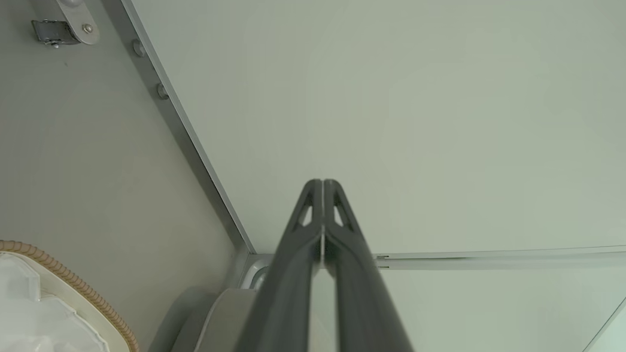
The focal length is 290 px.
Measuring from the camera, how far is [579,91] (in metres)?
0.481

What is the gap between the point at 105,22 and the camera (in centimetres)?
54.9

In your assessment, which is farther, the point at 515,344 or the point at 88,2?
the point at 515,344

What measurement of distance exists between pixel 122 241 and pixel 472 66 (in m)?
0.716

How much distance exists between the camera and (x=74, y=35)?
1.409 feet

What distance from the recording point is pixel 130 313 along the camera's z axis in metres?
0.556

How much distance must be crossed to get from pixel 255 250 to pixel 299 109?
0.506 metres

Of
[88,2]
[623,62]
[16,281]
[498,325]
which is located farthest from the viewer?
[498,325]

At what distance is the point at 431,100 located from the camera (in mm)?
543

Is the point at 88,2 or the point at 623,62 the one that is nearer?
the point at 623,62

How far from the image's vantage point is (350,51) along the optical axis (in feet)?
1.688

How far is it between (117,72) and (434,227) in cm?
79.7

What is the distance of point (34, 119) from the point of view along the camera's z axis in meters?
0.422

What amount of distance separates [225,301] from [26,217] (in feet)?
1.403

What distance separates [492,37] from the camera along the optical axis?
46.0cm

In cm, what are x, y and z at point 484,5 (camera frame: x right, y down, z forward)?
(26.4, -26.2, 43.6)

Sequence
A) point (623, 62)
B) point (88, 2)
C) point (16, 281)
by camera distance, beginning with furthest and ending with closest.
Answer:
point (88, 2) → point (623, 62) → point (16, 281)

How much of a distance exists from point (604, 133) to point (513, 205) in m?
0.218

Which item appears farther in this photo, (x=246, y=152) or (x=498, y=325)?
(x=498, y=325)

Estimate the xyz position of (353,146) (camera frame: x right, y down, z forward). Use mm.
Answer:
(88, -63, 634)

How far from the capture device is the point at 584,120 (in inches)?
20.05

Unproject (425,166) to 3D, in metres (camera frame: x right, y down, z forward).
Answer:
(0.245, -0.020, 0.633)

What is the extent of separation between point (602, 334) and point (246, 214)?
1.164 meters
